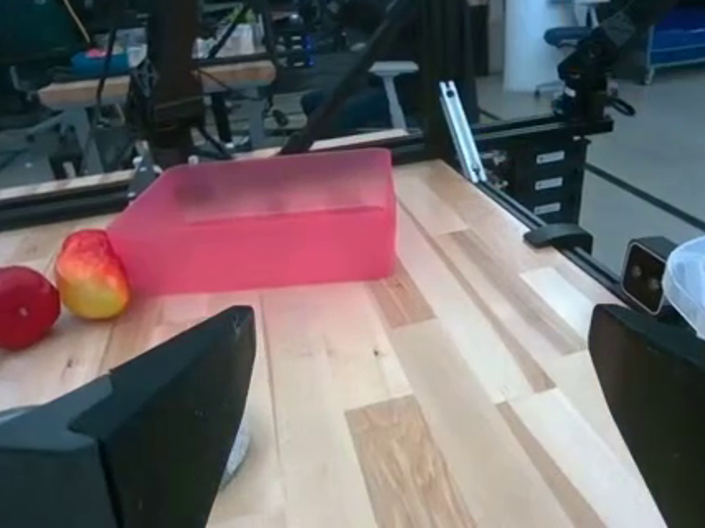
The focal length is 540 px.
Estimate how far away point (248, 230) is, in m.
0.445
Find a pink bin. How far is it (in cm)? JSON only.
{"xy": [278, 221], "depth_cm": 44.3}
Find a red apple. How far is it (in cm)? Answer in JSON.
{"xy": [10, 299], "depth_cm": 40.1}
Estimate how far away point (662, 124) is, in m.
3.658
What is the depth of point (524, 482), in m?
0.277
